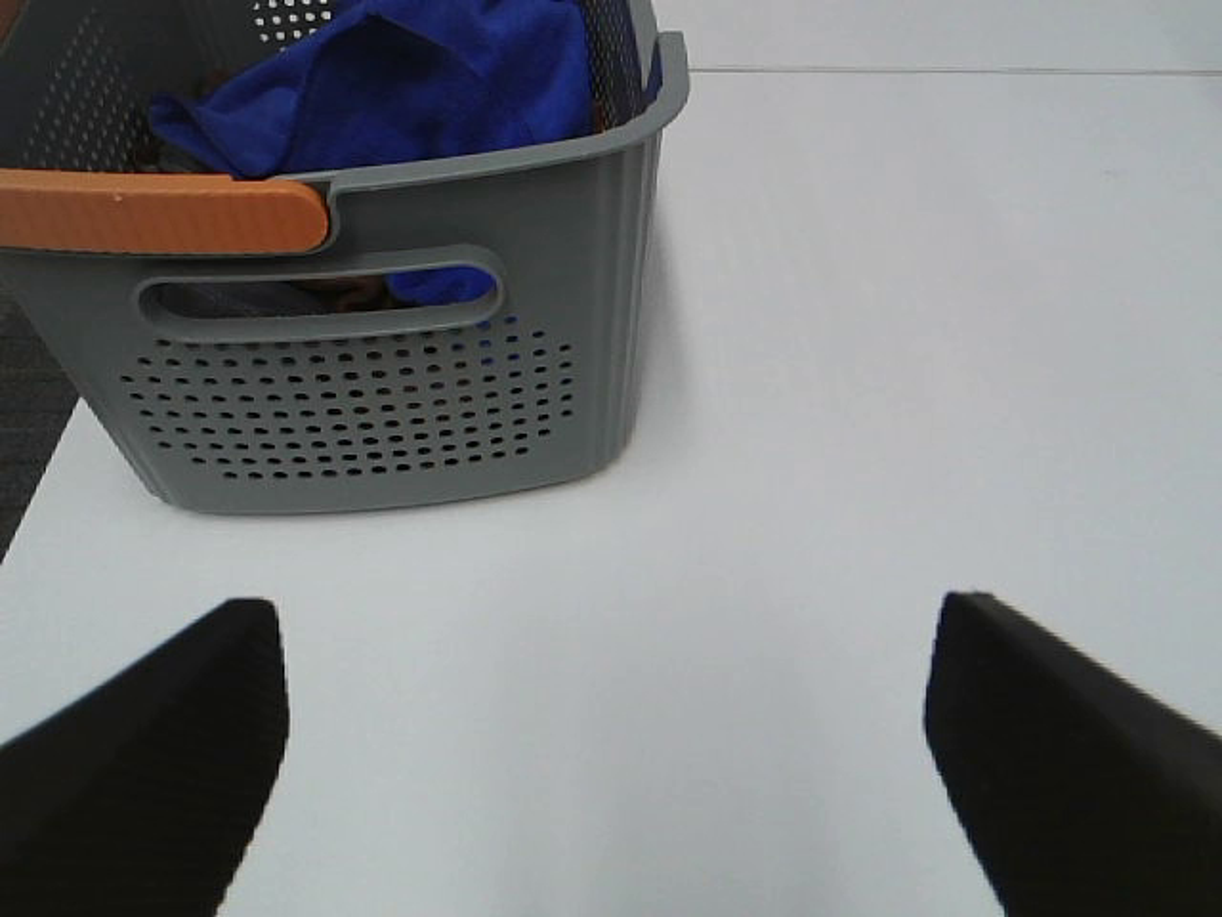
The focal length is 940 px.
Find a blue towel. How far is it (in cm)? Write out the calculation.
Location: (411, 79)
Opposite edges: (152, 105), (587, 59)
Apparent size = sqrt((587 - 152)^2 + (105 - 59)^2) = 437 px
Actual size: about 22.7 cm
Distance from the camera = focal length * actual size / apparent size = 940 * 22.7 / 437 = 48.8 cm
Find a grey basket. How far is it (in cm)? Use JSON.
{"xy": [384, 402], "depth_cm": 36.4}
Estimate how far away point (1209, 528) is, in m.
0.430
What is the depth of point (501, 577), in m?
0.412
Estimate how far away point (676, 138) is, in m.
0.642
